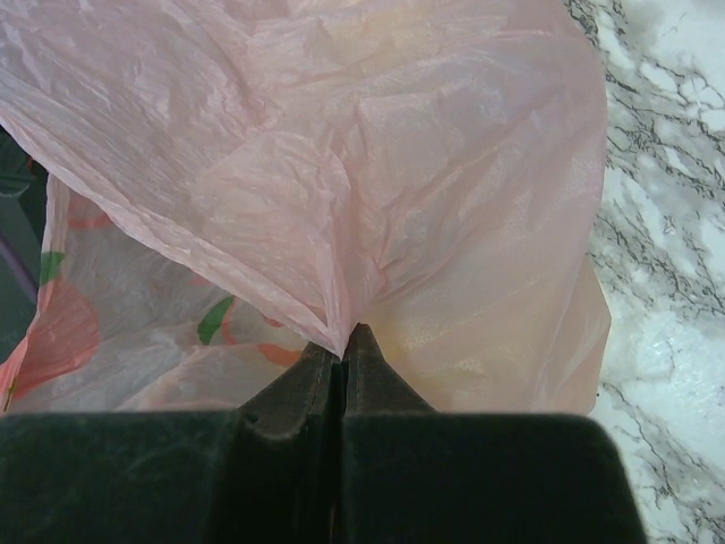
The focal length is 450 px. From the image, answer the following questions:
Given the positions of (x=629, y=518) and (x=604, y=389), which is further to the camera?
(x=604, y=389)

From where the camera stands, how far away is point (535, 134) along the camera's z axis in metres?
0.214

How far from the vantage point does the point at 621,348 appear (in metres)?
0.269

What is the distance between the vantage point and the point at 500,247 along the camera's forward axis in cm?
20.8

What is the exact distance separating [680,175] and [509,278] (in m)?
0.135

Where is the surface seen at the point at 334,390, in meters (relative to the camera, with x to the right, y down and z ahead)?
(-0.006, 0.024, 0.091)

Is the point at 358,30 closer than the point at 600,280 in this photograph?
Yes

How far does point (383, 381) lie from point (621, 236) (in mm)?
232

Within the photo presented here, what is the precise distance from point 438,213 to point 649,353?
17.0cm

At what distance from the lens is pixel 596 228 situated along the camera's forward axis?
27.0 centimetres

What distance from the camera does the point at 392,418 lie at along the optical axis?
1.34 inches

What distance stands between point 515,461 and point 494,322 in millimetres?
185

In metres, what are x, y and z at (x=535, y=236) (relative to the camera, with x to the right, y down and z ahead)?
(0.081, -0.018, 0.213)

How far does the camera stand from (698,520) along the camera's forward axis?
0.859 feet

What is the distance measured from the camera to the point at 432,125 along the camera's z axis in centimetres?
20.6

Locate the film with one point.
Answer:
[397,171]

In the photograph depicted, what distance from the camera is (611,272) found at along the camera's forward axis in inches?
10.57

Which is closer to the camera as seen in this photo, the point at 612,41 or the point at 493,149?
the point at 493,149
